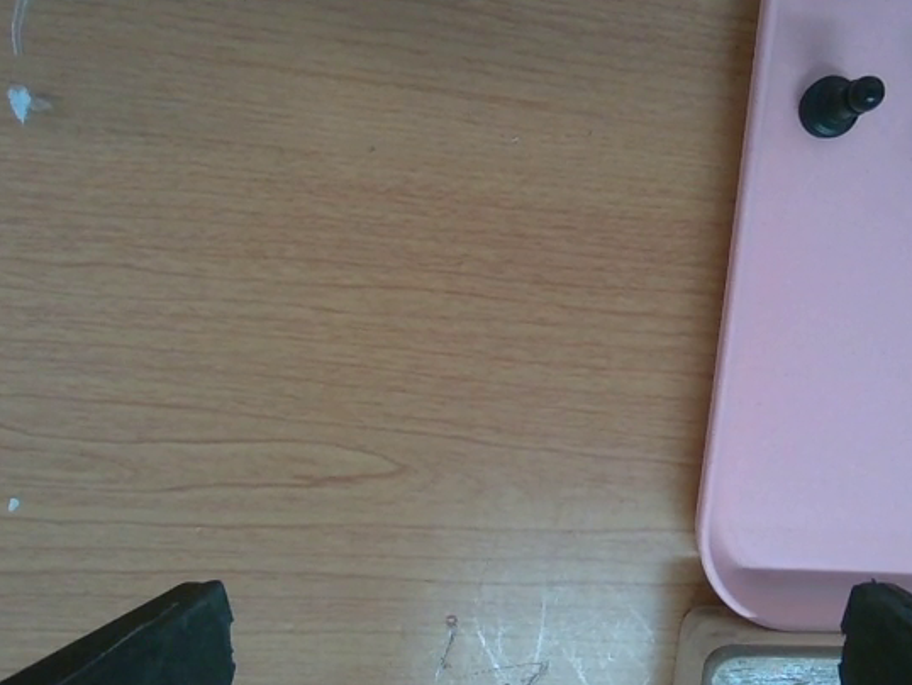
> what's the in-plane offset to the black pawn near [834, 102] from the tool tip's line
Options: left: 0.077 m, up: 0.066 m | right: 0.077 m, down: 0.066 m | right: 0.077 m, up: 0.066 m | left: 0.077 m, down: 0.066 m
right: 0.077 m, up: 0.066 m
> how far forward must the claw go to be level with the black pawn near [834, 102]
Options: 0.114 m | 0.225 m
0.114 m
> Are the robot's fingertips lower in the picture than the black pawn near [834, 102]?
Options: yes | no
yes
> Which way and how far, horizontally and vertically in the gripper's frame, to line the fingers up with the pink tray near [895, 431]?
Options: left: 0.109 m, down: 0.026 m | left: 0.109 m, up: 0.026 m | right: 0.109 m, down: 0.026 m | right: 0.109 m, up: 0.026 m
right: 0.109 m, down: 0.026 m
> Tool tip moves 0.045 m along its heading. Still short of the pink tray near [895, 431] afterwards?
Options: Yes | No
Yes
